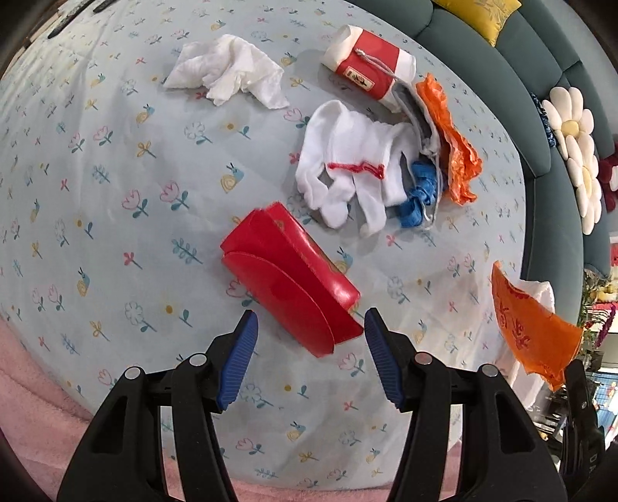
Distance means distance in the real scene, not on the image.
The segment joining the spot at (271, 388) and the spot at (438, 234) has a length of 19.0 centimetres.
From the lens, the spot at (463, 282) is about 20.5 centimetres away.
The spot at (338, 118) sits 16.0 centimetres from the camera.
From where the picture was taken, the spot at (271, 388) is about 14.6 centimetres away.
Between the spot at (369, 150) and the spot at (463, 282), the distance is 15.9 centimetres.
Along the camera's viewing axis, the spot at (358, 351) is 16.6 centimetres out.
